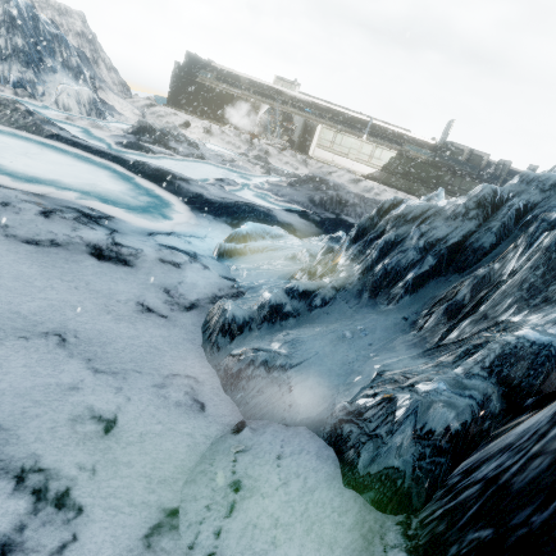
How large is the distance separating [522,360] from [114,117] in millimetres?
30273

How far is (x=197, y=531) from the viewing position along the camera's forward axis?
3.73 meters

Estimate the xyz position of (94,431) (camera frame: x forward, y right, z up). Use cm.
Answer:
(452, -210, -176)

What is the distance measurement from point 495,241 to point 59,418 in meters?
6.42

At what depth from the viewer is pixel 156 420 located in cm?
501

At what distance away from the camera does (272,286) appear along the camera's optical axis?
29.7 feet

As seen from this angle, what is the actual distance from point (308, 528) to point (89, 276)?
6158 mm

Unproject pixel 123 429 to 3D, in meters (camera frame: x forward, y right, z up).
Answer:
(4.69, -1.83, -1.81)

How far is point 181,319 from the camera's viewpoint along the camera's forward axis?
294 inches

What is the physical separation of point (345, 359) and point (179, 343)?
289 centimetres

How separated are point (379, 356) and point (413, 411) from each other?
1566 mm

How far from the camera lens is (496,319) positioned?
468 centimetres

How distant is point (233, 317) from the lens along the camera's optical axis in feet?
21.8

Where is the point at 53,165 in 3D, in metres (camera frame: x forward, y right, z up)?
(15.31, -8.23, 4.03)

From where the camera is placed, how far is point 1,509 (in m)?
3.35

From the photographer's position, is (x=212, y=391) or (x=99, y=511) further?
(x=212, y=391)

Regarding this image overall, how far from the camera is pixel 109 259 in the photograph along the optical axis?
28.0ft

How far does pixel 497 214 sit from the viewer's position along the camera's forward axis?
6560 millimetres

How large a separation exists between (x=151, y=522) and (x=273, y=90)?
40601 millimetres

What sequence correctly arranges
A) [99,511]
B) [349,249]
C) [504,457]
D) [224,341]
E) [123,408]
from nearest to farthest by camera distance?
[504,457], [99,511], [123,408], [224,341], [349,249]

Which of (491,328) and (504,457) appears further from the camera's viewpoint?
(491,328)

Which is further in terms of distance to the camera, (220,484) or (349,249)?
(349,249)

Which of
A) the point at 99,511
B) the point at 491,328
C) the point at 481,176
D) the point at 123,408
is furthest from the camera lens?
the point at 481,176
